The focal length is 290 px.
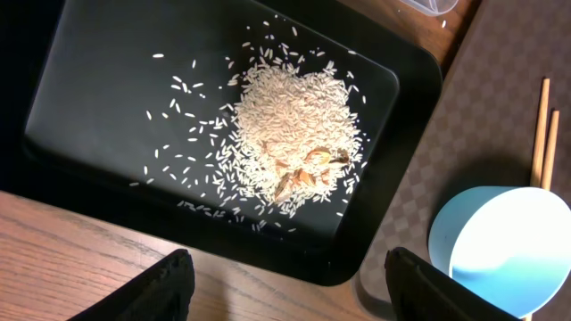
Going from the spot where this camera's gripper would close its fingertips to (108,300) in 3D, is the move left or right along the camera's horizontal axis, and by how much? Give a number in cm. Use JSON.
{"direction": "left", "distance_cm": 3.7}

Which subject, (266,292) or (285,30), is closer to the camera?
(285,30)

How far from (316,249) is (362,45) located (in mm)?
172

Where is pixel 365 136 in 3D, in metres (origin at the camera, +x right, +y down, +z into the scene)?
(0.065, -0.020, 0.243)

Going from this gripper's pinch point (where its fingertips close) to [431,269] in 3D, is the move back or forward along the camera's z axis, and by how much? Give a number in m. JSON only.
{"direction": "back", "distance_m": 0.020}

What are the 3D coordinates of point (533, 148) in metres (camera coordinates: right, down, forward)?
(0.236, -0.012, 0.275)

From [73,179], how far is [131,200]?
4.2 centimetres

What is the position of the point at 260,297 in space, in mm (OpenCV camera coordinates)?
(-24, 121, 257)

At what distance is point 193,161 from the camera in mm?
223

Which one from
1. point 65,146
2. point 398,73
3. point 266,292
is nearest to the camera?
point 65,146

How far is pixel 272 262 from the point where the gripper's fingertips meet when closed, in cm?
12.9

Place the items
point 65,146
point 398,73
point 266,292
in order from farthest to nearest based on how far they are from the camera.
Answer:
point 266,292
point 398,73
point 65,146

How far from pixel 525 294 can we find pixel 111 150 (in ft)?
1.211

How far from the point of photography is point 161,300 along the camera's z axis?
3.03 inches

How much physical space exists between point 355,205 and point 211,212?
121mm

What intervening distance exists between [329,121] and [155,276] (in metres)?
0.184

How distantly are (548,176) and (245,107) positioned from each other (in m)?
0.299

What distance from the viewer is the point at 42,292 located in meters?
0.222

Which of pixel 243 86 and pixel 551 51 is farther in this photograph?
pixel 551 51

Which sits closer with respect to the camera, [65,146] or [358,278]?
[65,146]

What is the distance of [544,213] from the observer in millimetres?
248

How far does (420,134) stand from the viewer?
0.706ft

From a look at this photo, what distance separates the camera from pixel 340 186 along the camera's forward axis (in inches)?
9.72

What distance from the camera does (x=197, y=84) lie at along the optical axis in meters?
0.213

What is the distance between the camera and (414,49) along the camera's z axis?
201 millimetres

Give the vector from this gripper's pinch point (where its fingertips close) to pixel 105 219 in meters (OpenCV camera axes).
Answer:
(-0.113, 0.003, 0.085)

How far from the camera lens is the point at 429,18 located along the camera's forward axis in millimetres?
237
